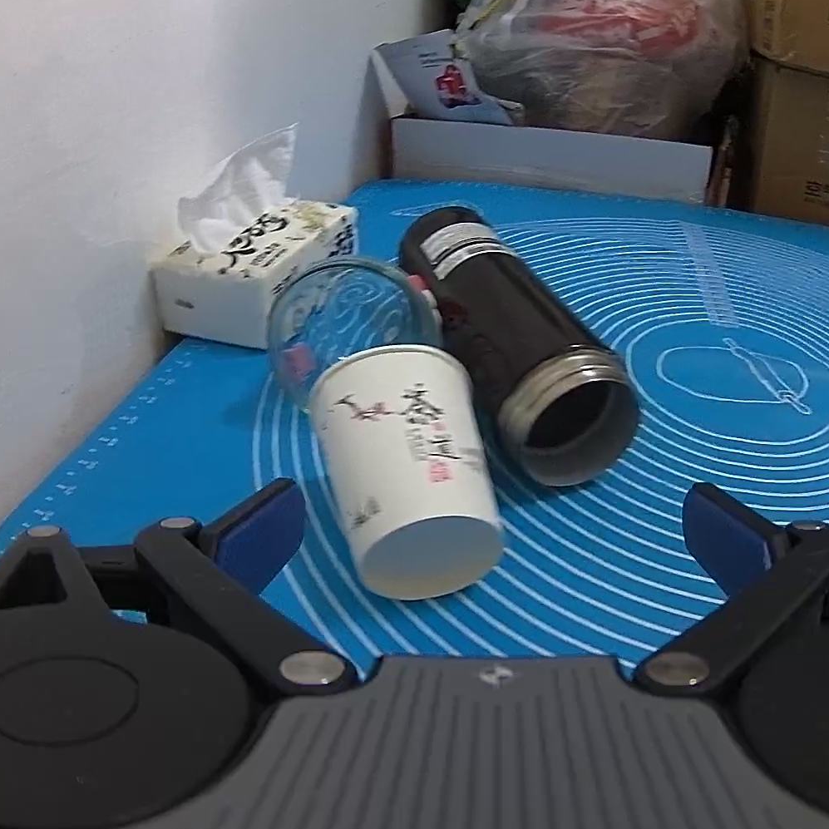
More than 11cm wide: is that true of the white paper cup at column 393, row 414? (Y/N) N.
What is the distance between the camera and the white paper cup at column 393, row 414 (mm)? About 214mm.
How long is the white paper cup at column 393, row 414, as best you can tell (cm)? About 9.6cm.
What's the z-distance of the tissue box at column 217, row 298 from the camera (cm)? About 33.9cm.
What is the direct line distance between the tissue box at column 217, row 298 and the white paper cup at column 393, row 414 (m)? About 0.186m.
